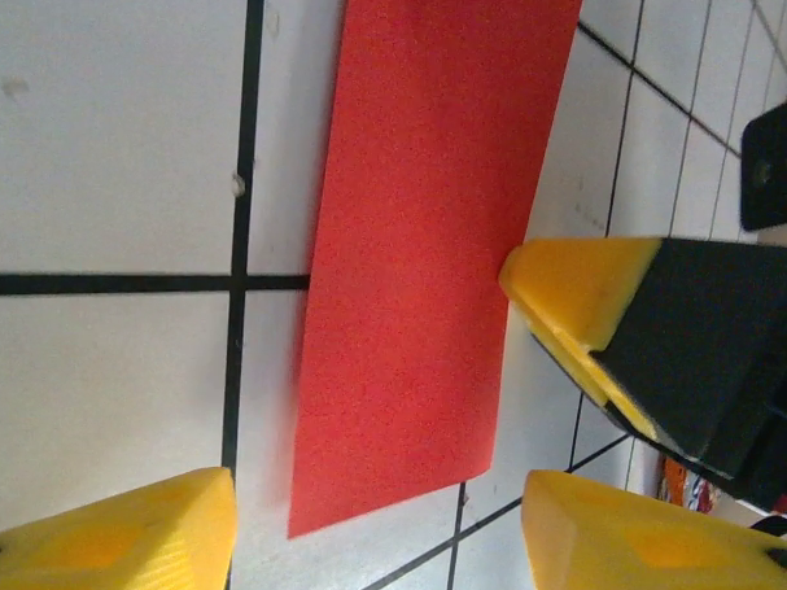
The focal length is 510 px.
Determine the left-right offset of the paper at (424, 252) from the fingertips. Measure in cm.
Right 1.4 centimetres.
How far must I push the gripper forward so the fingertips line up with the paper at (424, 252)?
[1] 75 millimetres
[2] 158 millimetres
1
